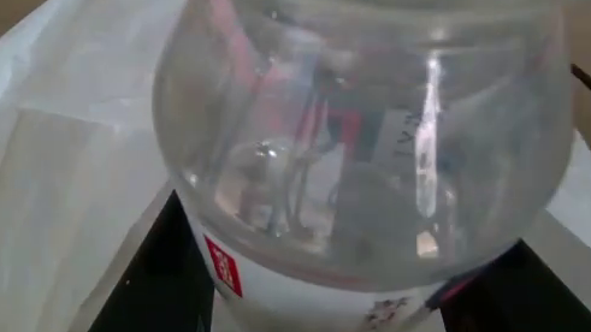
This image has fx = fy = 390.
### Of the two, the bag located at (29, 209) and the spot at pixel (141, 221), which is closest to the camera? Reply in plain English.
It's the bag located at (29, 209).

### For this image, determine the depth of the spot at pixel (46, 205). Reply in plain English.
17.2cm from the camera.

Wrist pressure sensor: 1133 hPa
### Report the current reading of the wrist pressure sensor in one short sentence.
The wrist pressure sensor reads 1133 hPa.

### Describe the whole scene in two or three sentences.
A clear, shiny, rounded container fills the middle of the view, with a white and red label around its lower part. Black gripper parts show on both sides near the bottom, and pale, wrinkled sheet-like material lies behind it.

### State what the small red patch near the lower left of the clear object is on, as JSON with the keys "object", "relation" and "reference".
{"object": "small red patch", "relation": "on", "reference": "white label"}

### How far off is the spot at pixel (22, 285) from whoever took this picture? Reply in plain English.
I'd estimate 16.7cm.

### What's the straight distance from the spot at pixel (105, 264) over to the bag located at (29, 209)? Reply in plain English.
~4.4cm

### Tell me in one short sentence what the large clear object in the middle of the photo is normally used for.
It looks like a clear container, which is normally used for holding things such as liquids.

